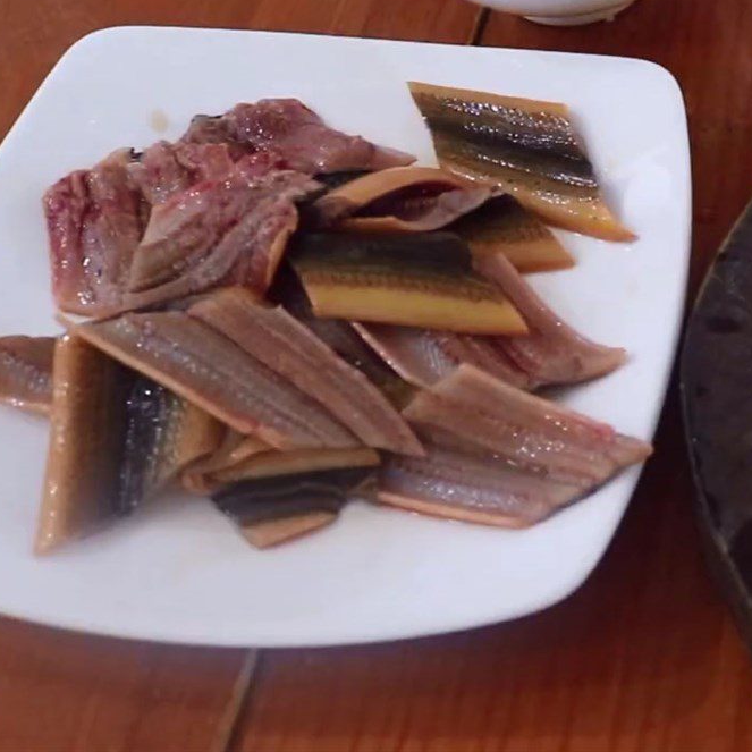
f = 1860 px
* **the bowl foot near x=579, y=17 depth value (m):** 0.560
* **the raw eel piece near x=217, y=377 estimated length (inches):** 2.9
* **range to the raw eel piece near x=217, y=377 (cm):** 44.4
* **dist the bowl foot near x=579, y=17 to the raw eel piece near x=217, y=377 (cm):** 18.6
